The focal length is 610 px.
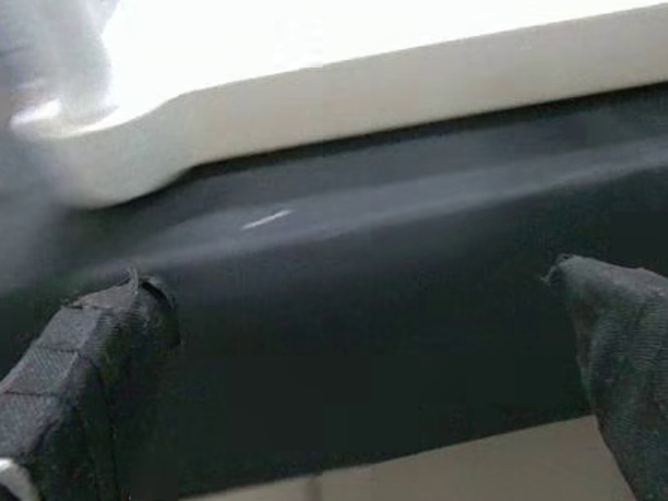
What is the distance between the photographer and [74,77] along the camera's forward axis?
200 mm

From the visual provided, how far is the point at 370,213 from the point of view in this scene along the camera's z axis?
198 millimetres

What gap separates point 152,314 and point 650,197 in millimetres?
171

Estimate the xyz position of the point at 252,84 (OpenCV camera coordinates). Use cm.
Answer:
(-2.9, -5.9, 21.5)

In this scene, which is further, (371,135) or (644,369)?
(371,135)

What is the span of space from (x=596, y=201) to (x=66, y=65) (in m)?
0.177

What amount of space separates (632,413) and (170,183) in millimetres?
185

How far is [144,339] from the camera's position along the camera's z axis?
0.086 metres

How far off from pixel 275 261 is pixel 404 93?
3.18 inches

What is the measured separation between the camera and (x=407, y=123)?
23.2 centimetres

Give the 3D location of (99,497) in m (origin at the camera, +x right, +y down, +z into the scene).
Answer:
(-0.028, 0.029, 0.073)

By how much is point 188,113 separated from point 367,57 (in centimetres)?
6.6

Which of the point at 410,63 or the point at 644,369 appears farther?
the point at 410,63

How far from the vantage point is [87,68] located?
201 millimetres

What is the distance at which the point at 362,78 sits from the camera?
0.218 metres

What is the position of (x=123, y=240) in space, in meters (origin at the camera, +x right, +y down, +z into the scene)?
(-0.071, -0.003, 0.206)

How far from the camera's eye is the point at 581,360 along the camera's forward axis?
98 millimetres

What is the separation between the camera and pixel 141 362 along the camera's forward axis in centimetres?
8.5

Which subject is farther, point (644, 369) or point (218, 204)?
point (218, 204)

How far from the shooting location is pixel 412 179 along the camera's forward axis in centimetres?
21.2

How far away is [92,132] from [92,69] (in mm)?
21
